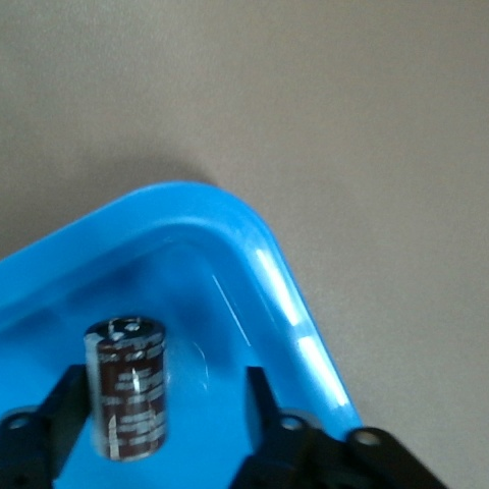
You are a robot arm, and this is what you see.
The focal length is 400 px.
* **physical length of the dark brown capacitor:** 0.052 metres
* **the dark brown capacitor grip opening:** 0.027 metres
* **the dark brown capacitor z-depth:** 0.137 metres
